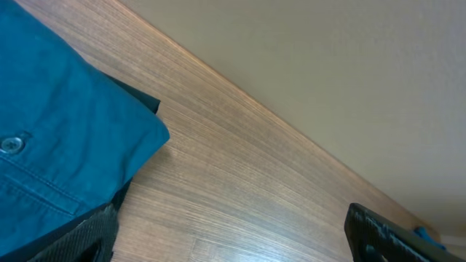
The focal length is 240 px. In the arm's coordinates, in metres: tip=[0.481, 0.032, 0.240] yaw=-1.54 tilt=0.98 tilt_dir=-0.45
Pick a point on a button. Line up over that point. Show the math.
Button: pixel (12, 145)
Spot straight below the gripper: (116, 219)
Gap right in the image ≈ -0.101 m
Gap up in the image ≈ 0.053 m
Image right, in the arm's axes = (cos(yaw), sin(yaw)) = (cos(-1.54), sin(-1.54)) = (0.031, -1.000)
Image up, in the arm's axes = (-sin(yaw), cos(yaw)) = (1.000, 0.031)
Move = gap right × image right + gap up × image up = -0.101 × (0.031, -1.000) + 0.053 × (1.000, 0.031) = (0.050, 0.103) m
New position = tip + move = (0.481, 0.032) + (0.050, 0.103) = (0.531, 0.135) m
Distance to move = √(0.050² + 0.103²) = 0.114 m
Lined up before the move (within 0.02 m)? 0.114 ≥ 0.02, so no
